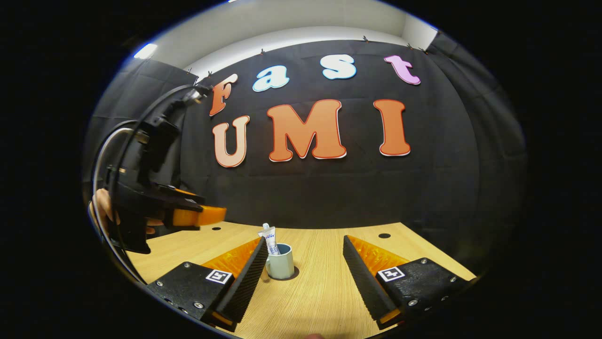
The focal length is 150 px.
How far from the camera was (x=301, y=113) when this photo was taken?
650 mm

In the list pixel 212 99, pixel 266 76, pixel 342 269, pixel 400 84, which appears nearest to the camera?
pixel 342 269

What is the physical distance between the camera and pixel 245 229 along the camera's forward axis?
680mm

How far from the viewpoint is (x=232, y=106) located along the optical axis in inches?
30.30

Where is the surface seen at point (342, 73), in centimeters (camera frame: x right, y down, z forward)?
(21.0, -58.8, 60.2)

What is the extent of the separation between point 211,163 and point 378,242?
0.965 meters

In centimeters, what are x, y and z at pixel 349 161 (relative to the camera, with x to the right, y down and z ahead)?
(20.2, -6.0, 61.1)

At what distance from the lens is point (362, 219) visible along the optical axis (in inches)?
23.97

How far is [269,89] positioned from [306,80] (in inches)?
8.33

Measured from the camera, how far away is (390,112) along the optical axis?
549 millimetres

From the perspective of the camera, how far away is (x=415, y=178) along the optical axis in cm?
53.5

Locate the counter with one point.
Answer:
(320, 292)

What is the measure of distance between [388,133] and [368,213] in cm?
41.0

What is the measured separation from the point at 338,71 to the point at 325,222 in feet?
2.852

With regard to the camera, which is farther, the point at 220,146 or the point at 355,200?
the point at 220,146

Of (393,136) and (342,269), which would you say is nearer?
(342,269)

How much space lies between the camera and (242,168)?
0.748 m

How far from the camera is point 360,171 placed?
0.602 meters

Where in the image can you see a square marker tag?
[219,276]
